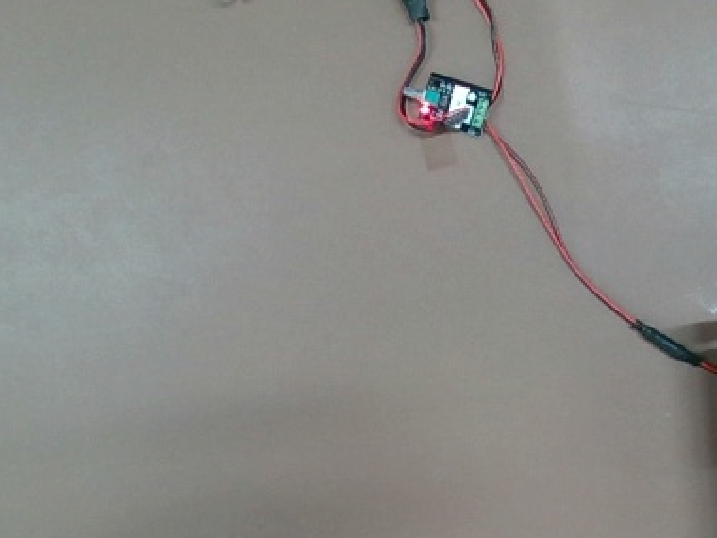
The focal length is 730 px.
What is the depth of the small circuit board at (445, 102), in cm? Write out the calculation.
True size ≈ 6.1 cm
Edge pixels: (410, 91), (488, 115)
Size in pixels = sqrt((488 - 410)^2 + (115 - 91)^2) = 82 px
Distance from the camera = focal length * true size / size in pixels = 730 * 6.1 / 82 = 54.3 cm
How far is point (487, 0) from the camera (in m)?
0.540
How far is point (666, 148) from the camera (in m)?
0.547
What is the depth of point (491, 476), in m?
0.597
